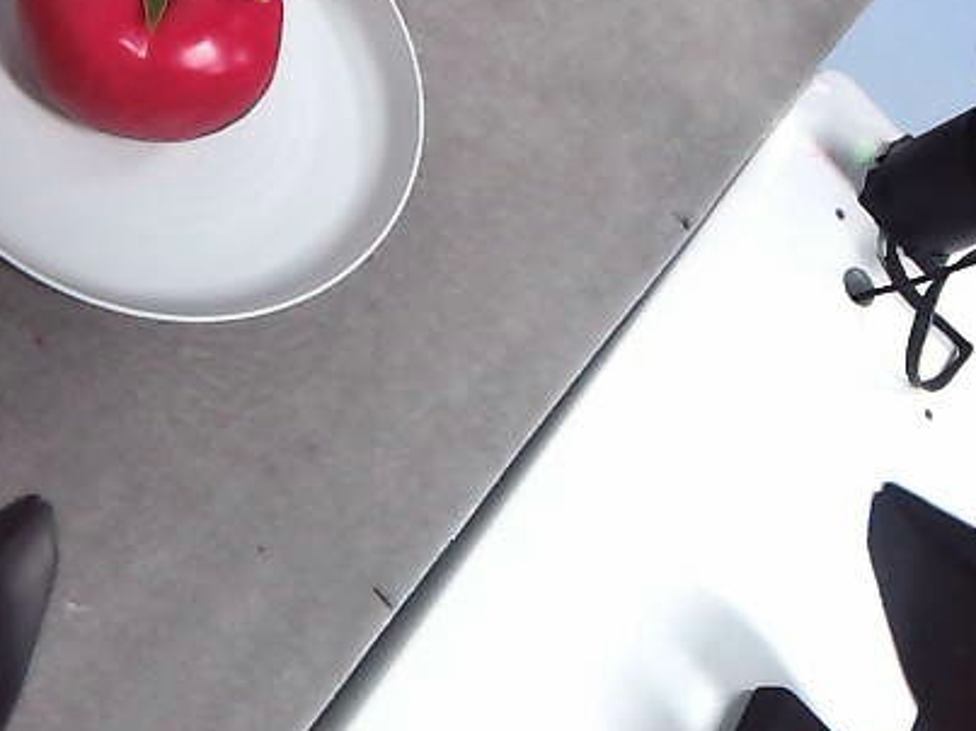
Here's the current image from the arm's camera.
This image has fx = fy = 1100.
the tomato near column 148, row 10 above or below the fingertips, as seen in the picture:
above
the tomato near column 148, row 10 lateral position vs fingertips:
left 10cm
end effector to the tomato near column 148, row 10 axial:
23cm
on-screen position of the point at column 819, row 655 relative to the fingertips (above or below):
below
